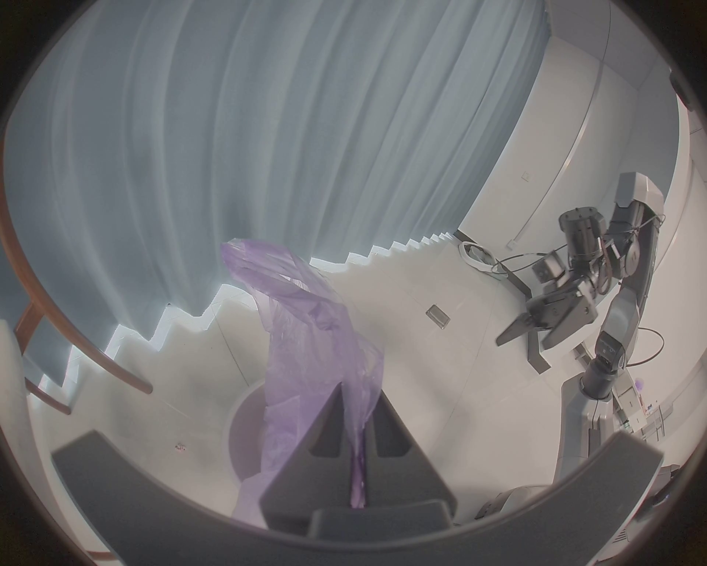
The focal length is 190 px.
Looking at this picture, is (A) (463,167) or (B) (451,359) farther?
(A) (463,167)

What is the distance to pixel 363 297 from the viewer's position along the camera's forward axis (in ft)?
2.715

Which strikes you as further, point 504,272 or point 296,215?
point 504,272

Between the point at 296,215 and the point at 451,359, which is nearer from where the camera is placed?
the point at 296,215

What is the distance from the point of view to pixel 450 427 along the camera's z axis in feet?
1.626

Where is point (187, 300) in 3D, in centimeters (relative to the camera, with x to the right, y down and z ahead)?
(-47.1, 5.1, 43.2)

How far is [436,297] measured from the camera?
101.0 cm

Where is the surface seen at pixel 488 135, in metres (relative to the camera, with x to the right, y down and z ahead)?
(0.944, -1.031, 0.943)

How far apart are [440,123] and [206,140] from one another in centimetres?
89.0

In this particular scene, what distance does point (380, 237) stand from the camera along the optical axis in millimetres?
1059

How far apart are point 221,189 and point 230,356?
455mm

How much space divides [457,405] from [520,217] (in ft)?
6.378

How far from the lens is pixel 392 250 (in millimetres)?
1237

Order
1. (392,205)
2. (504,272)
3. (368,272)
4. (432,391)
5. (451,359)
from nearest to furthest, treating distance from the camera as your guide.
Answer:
(432,391) → (451,359) → (392,205) → (368,272) → (504,272)

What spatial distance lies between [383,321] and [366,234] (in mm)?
432

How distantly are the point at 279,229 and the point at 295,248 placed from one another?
95 millimetres

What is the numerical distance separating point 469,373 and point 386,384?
1.372 feet

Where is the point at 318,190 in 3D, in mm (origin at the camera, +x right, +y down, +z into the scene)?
(-106, -277, 532)

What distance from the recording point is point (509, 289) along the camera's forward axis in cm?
157.6

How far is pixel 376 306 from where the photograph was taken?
813 millimetres

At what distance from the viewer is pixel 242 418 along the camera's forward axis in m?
0.230

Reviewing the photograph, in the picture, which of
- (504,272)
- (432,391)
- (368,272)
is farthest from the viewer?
(504,272)

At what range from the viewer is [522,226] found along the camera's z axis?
149.5 cm
